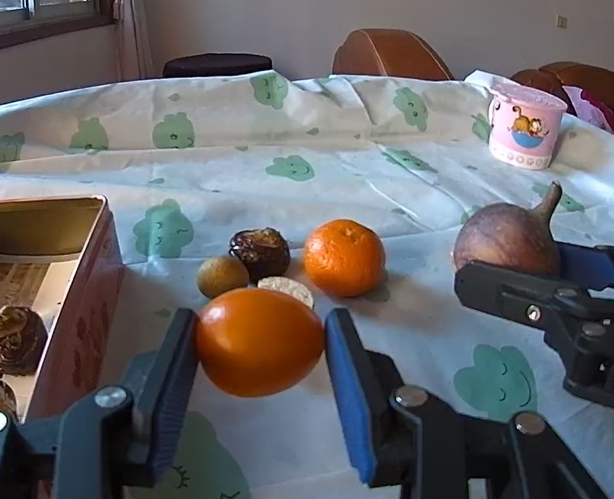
Need depth of the spot at x=200, y=496 from the camera. [centimeters] Digits only.
12.4
Need depth of the spot at x=34, y=221 from the camera. [centimeters] Digits only.
21.1
Need depth of the spot at x=301, y=474 from the camera. [centimeters] Digits only.
13.8
Need depth of the spot at x=441, y=340 from the camera. [centimeters] Digits only.
20.3
Need depth of the spot at x=43, y=100 from the camera. [centimeters] Digits only.
36.2
Need depth of the spot at x=364, y=377 from the camera. [centimeters] Digits only.
8.7
From where this photo was taken, how far away is the spot at x=402, y=425 in centimeters? Digits only.
7.6
